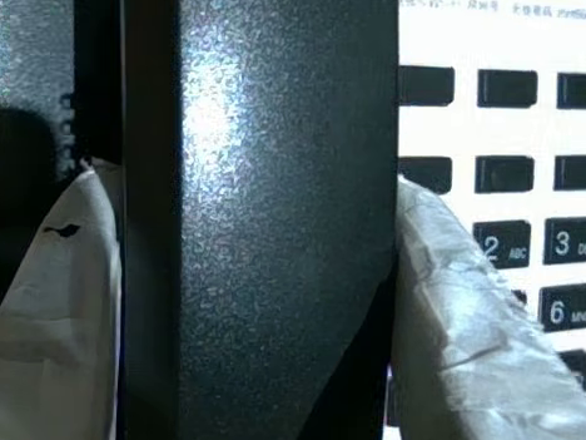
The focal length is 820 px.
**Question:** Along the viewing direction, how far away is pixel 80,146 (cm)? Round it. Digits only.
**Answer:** 12

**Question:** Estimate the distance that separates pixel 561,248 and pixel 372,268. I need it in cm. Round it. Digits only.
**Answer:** 6

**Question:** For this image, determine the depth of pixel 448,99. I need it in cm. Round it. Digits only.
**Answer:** 14

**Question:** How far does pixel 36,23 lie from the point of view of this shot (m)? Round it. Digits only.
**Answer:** 0.12

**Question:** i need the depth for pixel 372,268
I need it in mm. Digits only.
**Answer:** 100

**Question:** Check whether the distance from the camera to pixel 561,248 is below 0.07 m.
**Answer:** No.

